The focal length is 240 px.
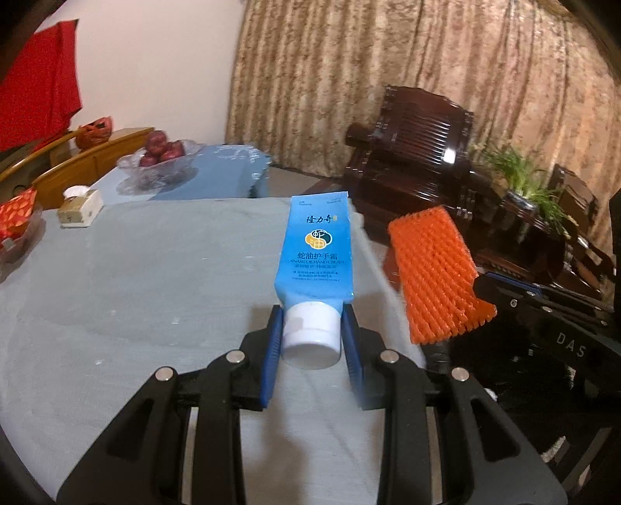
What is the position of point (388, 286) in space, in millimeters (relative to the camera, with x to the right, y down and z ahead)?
(106, 44, 322)

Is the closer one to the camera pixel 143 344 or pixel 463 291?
pixel 463 291

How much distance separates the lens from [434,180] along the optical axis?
1.55m

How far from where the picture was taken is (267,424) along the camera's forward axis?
18.1 cm

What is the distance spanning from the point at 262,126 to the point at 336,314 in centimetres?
243.7

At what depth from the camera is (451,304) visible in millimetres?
153

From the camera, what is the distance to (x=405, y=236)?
22.1 cm

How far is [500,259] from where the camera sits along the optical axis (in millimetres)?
1274

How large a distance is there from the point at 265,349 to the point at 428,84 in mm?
2080

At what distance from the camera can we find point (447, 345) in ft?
0.80

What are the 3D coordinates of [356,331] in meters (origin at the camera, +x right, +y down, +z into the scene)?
(0.018, 0.032, 0.094)

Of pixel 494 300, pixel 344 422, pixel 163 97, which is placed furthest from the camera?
pixel 163 97

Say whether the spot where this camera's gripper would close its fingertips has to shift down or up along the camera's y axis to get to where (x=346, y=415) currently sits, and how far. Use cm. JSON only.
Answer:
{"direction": "down", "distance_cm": 12.4}

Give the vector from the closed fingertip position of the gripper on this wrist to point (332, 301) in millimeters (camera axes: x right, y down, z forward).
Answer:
(10, -12, -14)

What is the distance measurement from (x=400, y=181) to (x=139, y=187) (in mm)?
1318

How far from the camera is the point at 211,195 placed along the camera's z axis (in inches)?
21.08

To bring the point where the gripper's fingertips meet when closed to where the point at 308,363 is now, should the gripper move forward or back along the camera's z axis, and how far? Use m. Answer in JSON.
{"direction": "back", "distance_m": 0.029}

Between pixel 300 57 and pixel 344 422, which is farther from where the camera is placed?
pixel 300 57

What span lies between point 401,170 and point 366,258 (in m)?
1.43

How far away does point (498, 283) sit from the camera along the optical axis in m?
0.13

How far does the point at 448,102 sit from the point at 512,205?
2.956 feet

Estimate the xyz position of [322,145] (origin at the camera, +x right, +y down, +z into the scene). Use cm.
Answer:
(9.0, -101.6, 205.1)

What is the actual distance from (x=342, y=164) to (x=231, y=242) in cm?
193.7

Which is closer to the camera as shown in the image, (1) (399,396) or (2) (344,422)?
(1) (399,396)

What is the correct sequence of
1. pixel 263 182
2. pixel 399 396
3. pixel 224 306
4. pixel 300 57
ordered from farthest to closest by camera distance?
1. pixel 300 57
2. pixel 263 182
3. pixel 224 306
4. pixel 399 396

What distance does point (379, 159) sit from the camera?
164.3 centimetres

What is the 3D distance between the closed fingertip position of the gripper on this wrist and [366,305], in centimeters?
19.4
